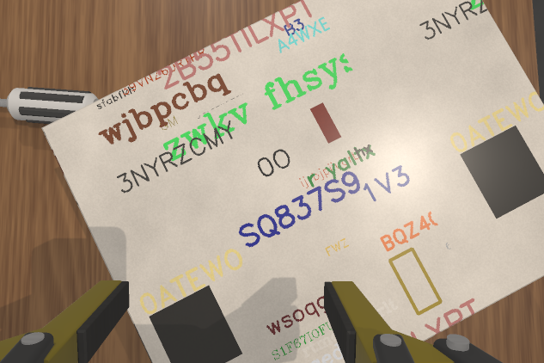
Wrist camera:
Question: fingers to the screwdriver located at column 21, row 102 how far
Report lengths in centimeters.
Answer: 19.6 centimeters

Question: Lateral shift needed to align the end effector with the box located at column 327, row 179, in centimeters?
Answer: right 4.2 centimeters

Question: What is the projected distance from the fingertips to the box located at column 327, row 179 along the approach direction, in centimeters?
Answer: 4.5 centimeters

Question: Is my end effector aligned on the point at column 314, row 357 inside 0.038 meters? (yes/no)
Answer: no

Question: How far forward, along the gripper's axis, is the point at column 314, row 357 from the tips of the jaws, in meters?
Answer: 0.031 meters

